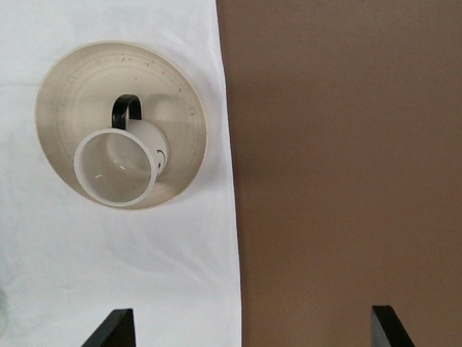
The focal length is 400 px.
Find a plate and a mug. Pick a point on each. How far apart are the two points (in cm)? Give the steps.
Plate: pixel (76, 88), depth ≈ 52.5 cm
Mug: pixel (119, 167), depth ≈ 56.0 cm
Offset across the image ≈ 11.3 cm
Depth offset = 56.0 − 52.5 = 3.5 cm
Straight-line distance = √(offset across the image² + depth offset²) = √(11.3² + 3.5²) = 11.8 cm
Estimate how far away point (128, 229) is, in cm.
59.1
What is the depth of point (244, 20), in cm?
50.4
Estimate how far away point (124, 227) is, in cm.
59.1
